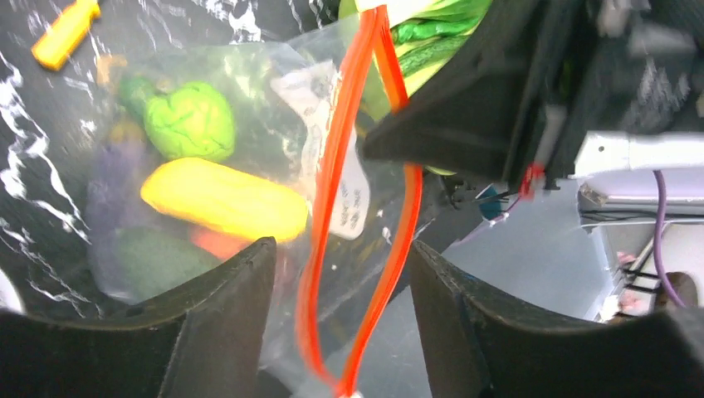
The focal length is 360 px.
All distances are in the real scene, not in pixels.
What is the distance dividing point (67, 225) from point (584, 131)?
1.238 ft

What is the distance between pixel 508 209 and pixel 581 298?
34.8cm

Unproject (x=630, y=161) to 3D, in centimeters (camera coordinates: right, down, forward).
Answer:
(32.5, -4.7, 40.5)

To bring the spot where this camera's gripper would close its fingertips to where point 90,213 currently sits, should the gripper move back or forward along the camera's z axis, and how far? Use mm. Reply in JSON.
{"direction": "forward", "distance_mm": 165}

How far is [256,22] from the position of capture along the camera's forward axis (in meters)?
0.388

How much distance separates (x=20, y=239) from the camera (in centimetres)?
29.0

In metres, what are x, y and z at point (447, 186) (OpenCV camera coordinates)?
(0.155, -0.025, 0.550)

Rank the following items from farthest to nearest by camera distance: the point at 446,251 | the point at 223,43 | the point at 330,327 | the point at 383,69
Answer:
the point at 446,251 > the point at 330,327 > the point at 223,43 > the point at 383,69

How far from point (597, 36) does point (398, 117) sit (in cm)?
8.9

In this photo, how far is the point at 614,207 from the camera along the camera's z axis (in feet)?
2.423

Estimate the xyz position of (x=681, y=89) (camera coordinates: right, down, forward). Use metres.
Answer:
(0.134, -0.045, 0.141)

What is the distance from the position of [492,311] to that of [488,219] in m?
0.568

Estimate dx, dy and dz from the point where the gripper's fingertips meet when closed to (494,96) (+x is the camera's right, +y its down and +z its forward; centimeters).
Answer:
(7.1, -6.7, 1.6)

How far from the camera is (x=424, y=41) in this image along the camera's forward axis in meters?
0.500

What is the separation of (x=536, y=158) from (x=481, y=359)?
0.125 m

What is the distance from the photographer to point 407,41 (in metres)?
0.478

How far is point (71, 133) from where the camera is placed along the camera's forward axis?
306mm

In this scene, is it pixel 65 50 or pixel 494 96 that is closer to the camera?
pixel 494 96

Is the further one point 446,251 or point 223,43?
point 446,251

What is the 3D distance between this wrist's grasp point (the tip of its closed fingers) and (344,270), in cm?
31.6

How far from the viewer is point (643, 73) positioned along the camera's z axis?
140mm

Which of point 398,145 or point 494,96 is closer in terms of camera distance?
point 494,96

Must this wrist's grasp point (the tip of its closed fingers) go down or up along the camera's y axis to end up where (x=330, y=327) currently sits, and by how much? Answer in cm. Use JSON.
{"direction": "down", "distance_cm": 13.8}

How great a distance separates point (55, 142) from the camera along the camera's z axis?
300 millimetres

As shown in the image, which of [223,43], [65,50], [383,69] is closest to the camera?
[383,69]

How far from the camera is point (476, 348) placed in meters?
0.069

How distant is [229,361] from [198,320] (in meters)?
0.024
